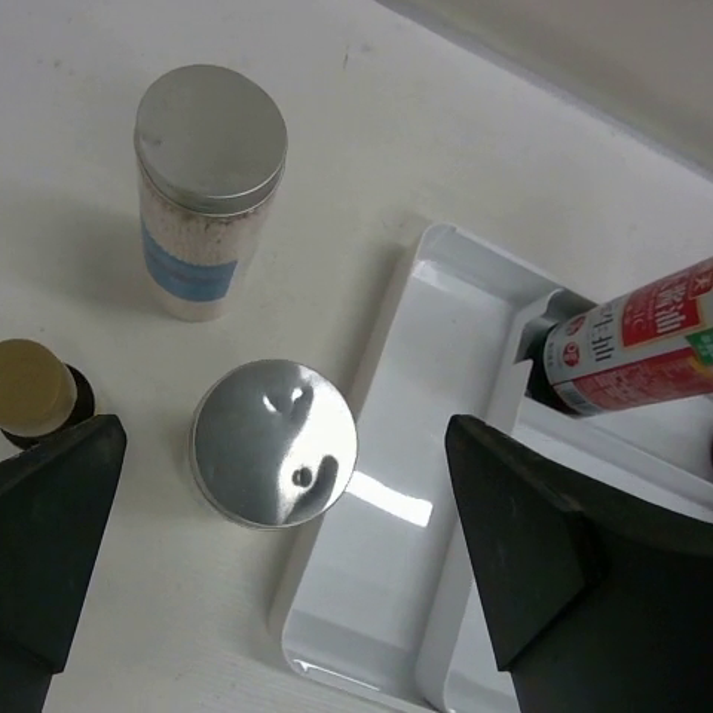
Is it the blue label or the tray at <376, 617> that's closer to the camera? blue label
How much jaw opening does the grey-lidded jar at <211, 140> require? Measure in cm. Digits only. 5.4
